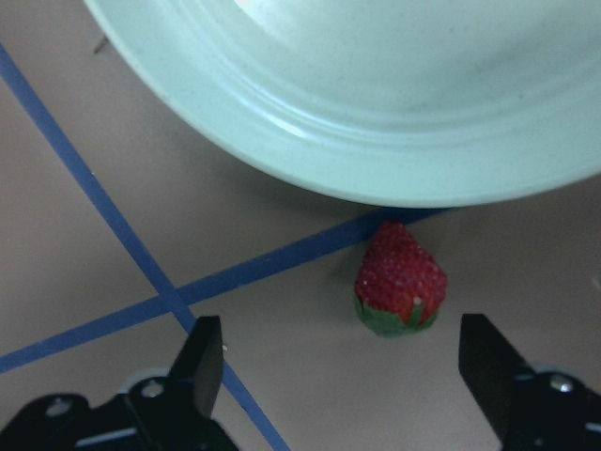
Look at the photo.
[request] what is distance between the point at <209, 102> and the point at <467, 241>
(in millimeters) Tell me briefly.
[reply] About 99 mm apart.
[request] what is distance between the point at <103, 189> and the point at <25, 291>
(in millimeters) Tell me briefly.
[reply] About 87 mm apart.
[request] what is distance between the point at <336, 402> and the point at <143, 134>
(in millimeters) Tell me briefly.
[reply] About 145 mm apart.
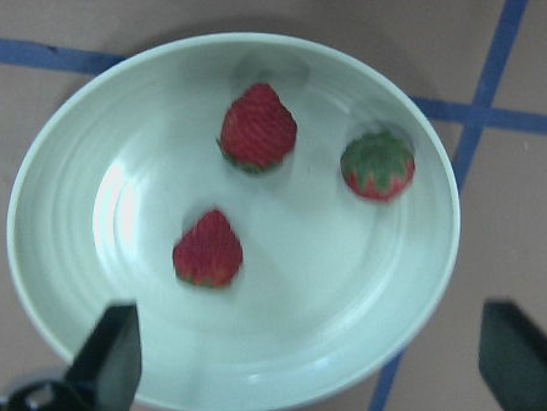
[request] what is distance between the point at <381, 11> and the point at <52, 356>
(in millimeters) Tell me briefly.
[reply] About 232 mm apart.
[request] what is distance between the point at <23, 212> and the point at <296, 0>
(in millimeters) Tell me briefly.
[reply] About 142 mm apart.
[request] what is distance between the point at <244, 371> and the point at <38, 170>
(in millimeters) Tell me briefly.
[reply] About 146 mm apart.
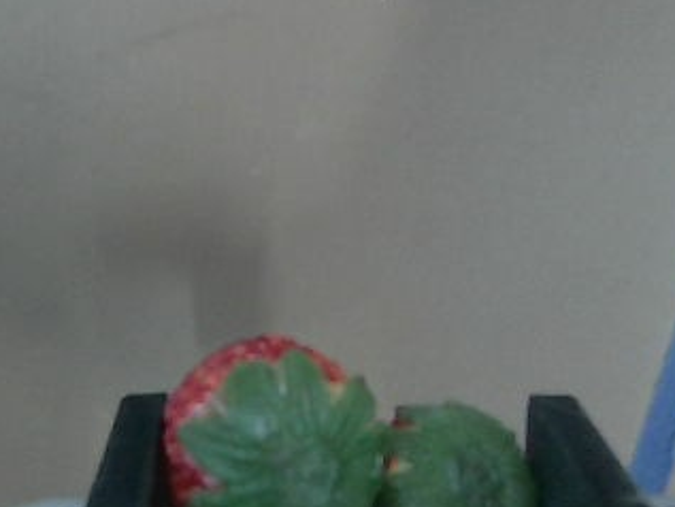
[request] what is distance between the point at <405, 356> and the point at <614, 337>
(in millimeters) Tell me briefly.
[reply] About 41 mm apart.
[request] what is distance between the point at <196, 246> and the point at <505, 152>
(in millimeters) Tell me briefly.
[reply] About 56 mm apart.
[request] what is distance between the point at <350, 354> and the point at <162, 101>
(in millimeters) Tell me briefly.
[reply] About 59 mm apart.
